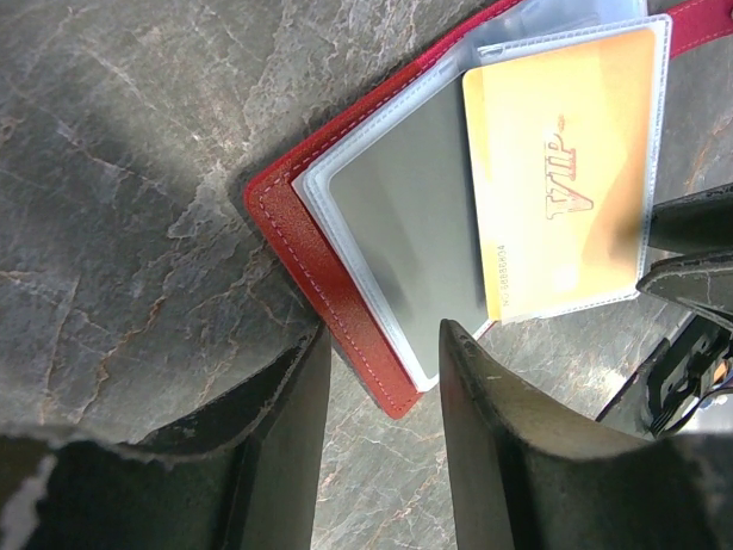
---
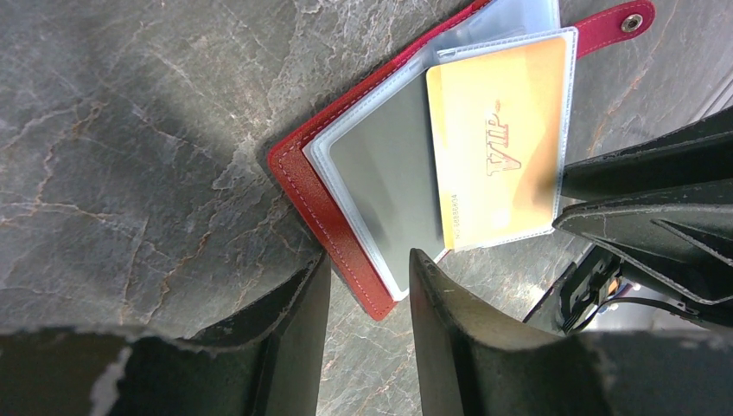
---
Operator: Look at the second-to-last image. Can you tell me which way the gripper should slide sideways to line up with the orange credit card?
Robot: right
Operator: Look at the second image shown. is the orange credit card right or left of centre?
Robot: right
